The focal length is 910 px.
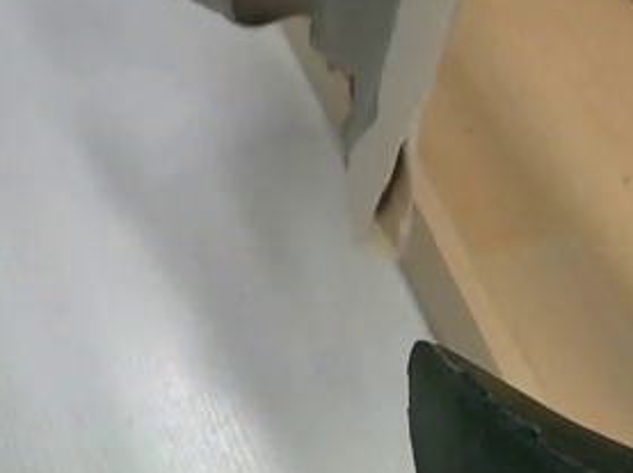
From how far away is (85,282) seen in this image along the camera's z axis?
1.627 ft

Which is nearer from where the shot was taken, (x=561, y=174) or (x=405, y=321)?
(x=405, y=321)

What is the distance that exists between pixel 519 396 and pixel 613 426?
1.256 ft

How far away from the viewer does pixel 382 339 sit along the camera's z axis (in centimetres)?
49.4

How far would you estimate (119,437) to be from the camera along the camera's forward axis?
45.3 cm

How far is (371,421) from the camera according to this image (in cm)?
47.1

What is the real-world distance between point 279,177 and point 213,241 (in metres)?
0.059

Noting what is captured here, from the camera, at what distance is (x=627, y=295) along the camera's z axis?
0.515m

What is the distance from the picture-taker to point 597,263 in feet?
1.718

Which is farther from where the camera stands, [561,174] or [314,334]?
[561,174]

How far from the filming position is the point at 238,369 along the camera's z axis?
47.8cm

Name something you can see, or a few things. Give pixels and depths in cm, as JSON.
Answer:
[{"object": "shallow base tray", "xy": [615, 156], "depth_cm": 56.2}]

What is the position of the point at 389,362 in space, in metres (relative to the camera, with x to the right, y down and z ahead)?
(0.038, 0.067, 0.489)

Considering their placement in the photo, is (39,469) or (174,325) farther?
(174,325)

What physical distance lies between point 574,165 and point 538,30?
104mm

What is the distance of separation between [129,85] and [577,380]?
1.031 feet

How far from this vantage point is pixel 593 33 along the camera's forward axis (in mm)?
610

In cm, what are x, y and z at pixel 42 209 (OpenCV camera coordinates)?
(-16.1, -1.6, 51.7)
